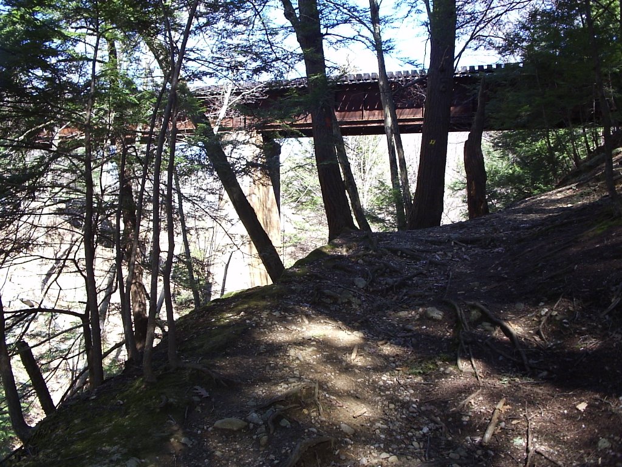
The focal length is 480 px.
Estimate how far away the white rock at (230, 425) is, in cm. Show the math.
Edge pixels: (214, 423), (247, 425)
True size ≈ 23.1 cm
Size in the image = √((247 - 214)² + (425 - 423)²) = 33 px
Distance = focal length · true size / size in the image = 480 · 23.1 / 33 = 336.0 cm
